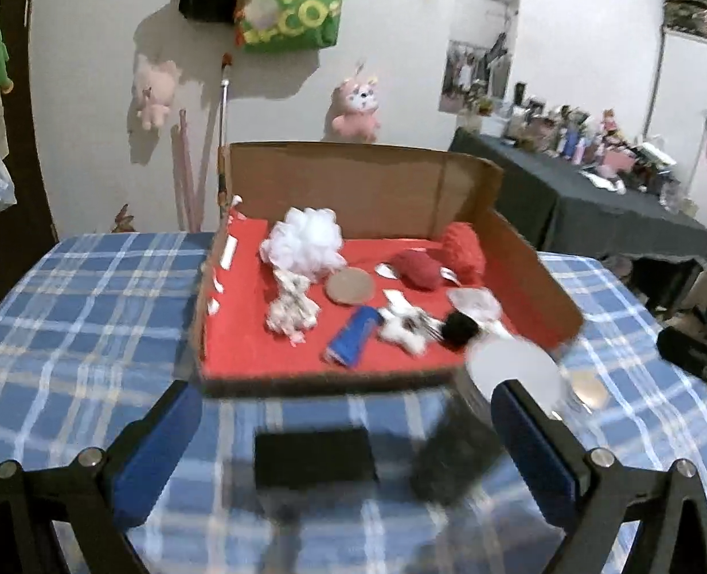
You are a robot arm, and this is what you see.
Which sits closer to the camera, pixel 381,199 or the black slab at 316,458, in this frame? black slab at 316,458
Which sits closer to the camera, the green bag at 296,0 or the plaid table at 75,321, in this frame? plaid table
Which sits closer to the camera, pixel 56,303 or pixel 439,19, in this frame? pixel 56,303
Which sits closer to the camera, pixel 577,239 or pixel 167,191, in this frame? pixel 577,239
